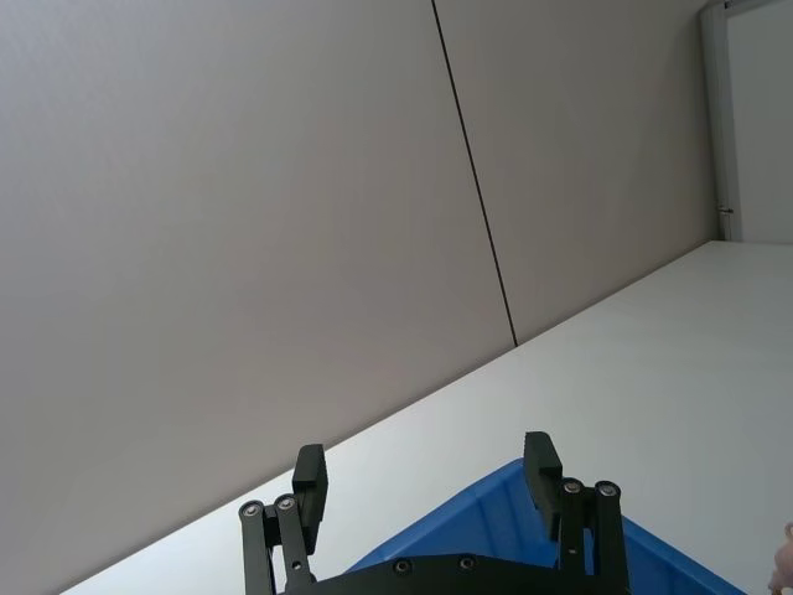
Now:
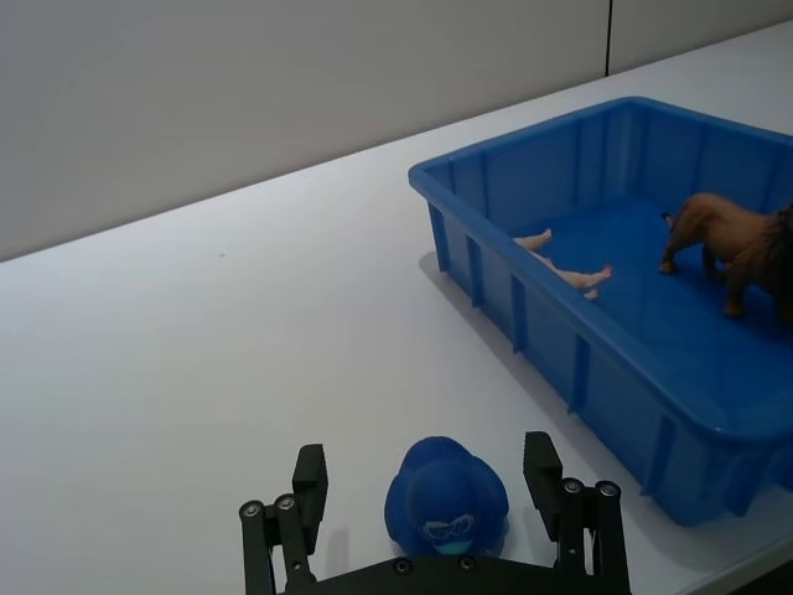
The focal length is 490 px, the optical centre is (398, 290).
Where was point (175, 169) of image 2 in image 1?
[85, 544]
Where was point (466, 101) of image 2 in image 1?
[388, 399]
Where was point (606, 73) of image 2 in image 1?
[515, 343]
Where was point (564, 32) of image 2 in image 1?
[467, 321]
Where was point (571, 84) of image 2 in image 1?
[486, 359]
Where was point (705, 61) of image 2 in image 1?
[599, 321]
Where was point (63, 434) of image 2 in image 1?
out of view
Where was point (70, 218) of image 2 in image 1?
out of view
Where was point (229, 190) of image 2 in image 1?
[149, 547]
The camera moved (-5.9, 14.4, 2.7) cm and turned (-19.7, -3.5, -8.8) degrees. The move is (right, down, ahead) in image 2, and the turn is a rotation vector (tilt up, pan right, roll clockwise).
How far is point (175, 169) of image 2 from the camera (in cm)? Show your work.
In image 1: (85, 544)
Lens distortion: small
Corrected for the turn = (85, 544) rotated by (19.7, 3.5, 8.8) degrees = (132, 311)
Shift in y = 311 − 169 = 142 px
Pixels from centre = 311 − 290 = 21 px
Depth = (focal length × move down − pixels from centre × move ahead) / shift = (490 × 14.4 − 21 × 2.7) / 142 = (7056 − 56.7) / 142 = 6999.3 / 142 = 49.3 cm
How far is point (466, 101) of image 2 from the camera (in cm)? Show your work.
In image 1: (388, 399)
Lens distortion: small
Corrected for the turn = (388, 399) rotated by (19.7, 3.5, 8.8) degrees = (415, 229)
Shift in y = 229 − 101 = 128 px
Pixels from centre = 229 − 290 = -61 px
Depth = (focal length × move down − pixels from centre × move ahead) / shift = (490 × 14.4 − (-61) × 2.7) / 128 = (7056 − (-164.7)) / 128 = 7220.7 / 128 = 56.4 cm
